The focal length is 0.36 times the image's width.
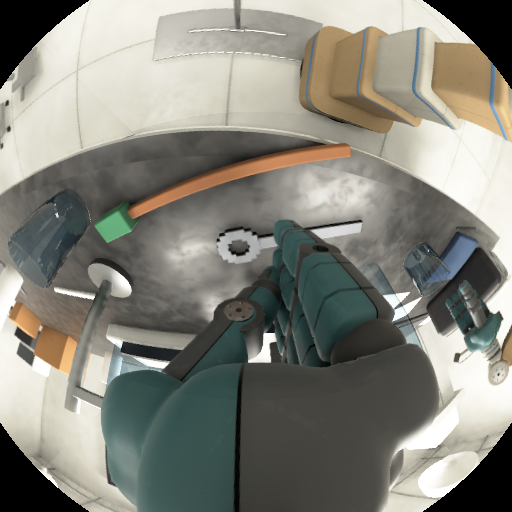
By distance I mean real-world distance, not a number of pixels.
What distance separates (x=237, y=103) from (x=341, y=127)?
60.3 centimetres

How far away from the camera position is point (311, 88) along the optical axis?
1.754ft

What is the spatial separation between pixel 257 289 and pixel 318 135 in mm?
1076

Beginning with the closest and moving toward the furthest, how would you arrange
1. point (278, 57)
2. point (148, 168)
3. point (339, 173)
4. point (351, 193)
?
1. point (148, 168)
2. point (339, 173)
3. point (351, 193)
4. point (278, 57)

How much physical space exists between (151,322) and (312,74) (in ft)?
3.628

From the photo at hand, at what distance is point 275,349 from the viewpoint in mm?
439

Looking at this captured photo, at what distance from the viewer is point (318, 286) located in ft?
0.222

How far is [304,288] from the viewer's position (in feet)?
0.278

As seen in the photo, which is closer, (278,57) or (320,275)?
(320,275)

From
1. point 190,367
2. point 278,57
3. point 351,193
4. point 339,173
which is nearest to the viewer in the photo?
point 190,367

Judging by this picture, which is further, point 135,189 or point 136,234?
point 136,234

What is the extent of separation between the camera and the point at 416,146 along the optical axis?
82.2 cm

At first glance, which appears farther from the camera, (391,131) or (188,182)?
(391,131)

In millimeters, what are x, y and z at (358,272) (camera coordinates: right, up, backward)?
(44, -7, -71)

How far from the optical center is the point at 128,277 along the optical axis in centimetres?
29.7

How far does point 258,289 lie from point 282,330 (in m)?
0.043

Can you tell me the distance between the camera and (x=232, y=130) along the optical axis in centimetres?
16.8

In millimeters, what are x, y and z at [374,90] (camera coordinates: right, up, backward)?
(390, 545, -336)

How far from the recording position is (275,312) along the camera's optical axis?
12.7 cm

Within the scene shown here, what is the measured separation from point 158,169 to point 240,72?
910 mm

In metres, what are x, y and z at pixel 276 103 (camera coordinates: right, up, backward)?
(0.107, 0.796, -0.725)

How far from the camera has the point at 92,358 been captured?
1.779 meters
